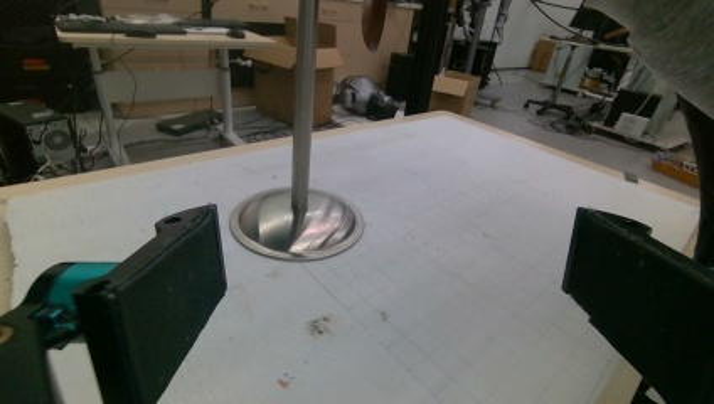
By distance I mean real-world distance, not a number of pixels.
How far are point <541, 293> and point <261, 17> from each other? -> 2.82 m
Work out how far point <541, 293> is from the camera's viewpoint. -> 0.36 m
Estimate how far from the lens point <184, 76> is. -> 1.96 m
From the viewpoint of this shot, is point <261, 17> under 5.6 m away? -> Yes
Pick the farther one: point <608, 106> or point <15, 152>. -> Point <608, 106>
